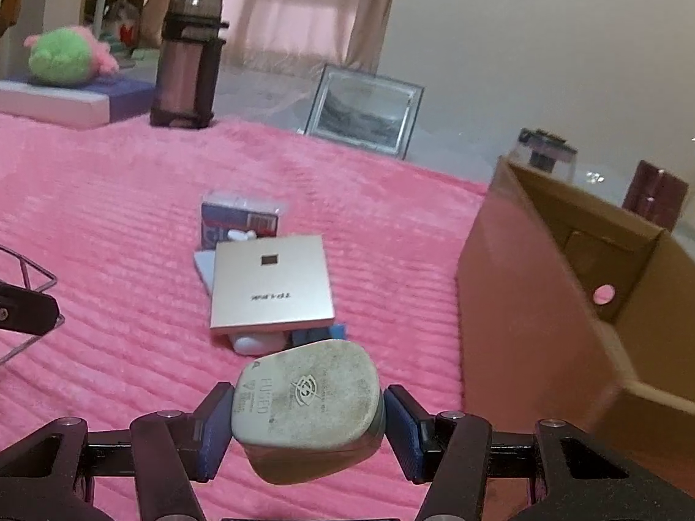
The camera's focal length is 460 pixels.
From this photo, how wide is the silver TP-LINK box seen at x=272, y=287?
8.5 cm

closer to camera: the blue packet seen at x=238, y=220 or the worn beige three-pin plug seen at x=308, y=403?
the worn beige three-pin plug

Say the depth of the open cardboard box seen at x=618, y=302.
43.5 cm

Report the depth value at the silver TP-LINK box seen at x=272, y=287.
33.4 cm

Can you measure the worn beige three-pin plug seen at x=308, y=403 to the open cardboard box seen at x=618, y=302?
46.6 cm

